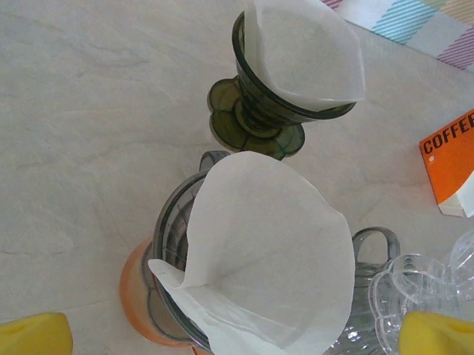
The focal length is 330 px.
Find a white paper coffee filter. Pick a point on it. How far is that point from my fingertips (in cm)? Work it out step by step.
Where the fingertips would meet: pixel (234, 331), depth ~ 9.3 cm
White paper coffee filter: pixel (266, 286), depth ~ 20.4 cm
Forward = object depth - fingertip depth = 20.4 - 9.3 = 11.1 cm
Right of the fingertips ~ 2.0 cm
Down from the fingertips ~ 1.5 cm
Total distance = sqrt(forward**2 + right**2 + down**2) = sqrt(11.1**2 + 2.0**2 + 1.5**2) = 11.4 cm
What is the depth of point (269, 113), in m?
0.246
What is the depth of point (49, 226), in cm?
29.6
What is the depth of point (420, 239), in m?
0.466
